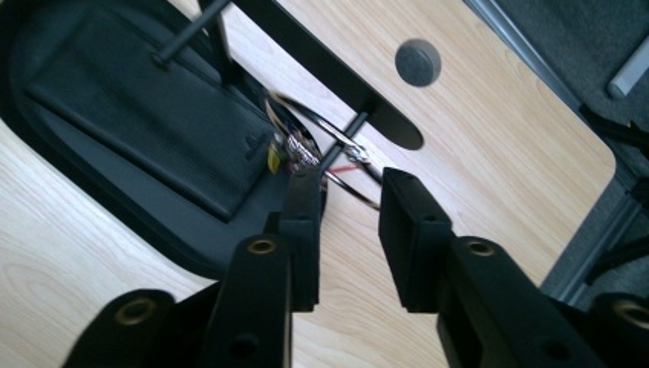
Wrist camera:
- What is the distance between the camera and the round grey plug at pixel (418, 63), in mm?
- Roughly 334 millimetres.
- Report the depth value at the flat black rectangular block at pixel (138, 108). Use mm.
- Roughly 286 millimetres.
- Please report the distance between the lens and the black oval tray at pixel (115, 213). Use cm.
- Roughly 28.0 centimetres.
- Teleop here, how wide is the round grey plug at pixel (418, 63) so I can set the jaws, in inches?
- Roughly 1.9 inches.
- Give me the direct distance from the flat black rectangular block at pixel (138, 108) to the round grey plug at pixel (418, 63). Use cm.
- Roughly 26.6 centimetres.
